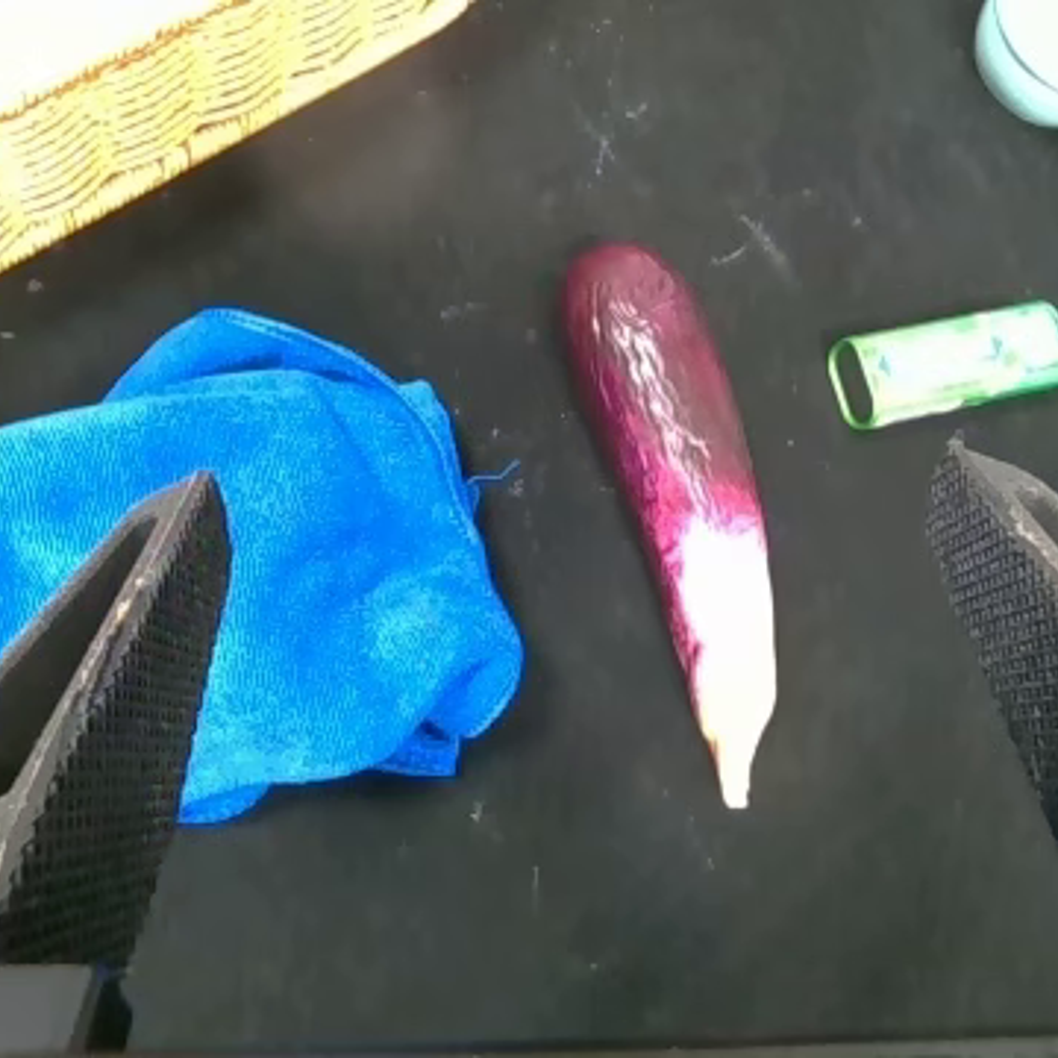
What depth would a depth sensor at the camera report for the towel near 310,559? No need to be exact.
It's roughly 24 centimetres from the lens.
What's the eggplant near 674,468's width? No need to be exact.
About 3 centimetres, judging by the image.
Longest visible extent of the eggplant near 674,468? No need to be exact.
I'd put the eggplant near 674,468 at 15 centimetres.
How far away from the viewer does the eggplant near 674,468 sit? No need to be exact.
Its depth is about 27 centimetres.
